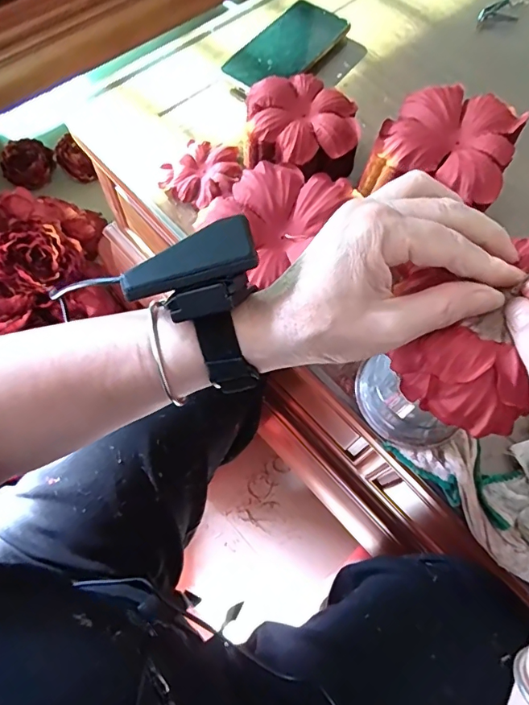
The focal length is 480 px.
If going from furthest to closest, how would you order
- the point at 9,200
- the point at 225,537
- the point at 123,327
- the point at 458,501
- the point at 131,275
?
1. the point at 225,537
2. the point at 9,200
3. the point at 458,501
4. the point at 123,327
5. the point at 131,275

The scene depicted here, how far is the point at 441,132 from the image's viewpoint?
0.39m

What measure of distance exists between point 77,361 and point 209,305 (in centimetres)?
8.4

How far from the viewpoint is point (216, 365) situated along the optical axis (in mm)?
255

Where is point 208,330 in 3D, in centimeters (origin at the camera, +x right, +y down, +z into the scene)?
(-3.0, -1.2, 25.3)

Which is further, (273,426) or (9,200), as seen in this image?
(273,426)

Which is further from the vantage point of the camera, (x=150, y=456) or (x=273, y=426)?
(x=273, y=426)

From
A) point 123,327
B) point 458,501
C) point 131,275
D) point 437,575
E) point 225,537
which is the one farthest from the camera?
point 225,537

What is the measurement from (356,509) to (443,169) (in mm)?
611

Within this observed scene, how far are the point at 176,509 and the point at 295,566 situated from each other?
0.44m

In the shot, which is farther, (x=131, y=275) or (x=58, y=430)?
(x=58, y=430)

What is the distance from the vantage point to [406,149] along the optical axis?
0.38 m

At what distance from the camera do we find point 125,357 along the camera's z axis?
0.849 ft

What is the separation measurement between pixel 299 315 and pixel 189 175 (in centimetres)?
27.8

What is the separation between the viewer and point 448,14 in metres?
0.58

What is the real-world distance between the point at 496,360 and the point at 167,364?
6.71 inches

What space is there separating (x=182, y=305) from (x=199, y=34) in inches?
17.92

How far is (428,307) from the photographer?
0.23 metres

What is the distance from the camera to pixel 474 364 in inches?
9.45

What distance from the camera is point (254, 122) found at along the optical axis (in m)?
0.43

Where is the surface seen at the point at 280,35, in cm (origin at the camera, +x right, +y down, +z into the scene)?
(1.7, -34.7, 51.9)

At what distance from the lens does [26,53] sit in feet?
2.65

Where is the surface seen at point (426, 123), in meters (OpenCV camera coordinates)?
(0.134, -0.190, 0.394)
